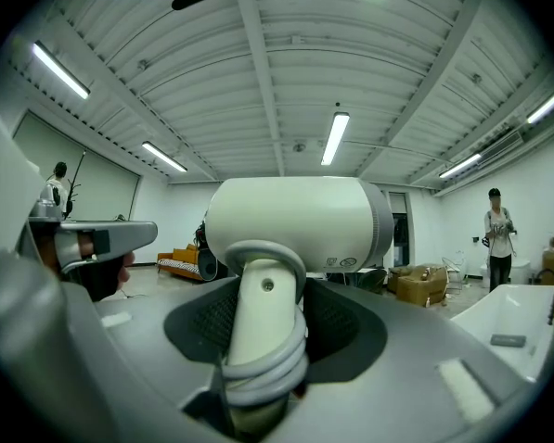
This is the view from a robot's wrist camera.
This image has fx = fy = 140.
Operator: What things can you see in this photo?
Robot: hair dryer with wrapped cord, gripper, people, ceiling lights, orange sofa, cardboard boxes
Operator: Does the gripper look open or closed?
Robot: It's hard to tell, because the hair dryer blocks much of the view and the jaw tips can't be clearly seen.
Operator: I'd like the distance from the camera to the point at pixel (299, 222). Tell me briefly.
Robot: Estimated at 0.08 m.
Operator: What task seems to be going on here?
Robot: handling a hair dryer
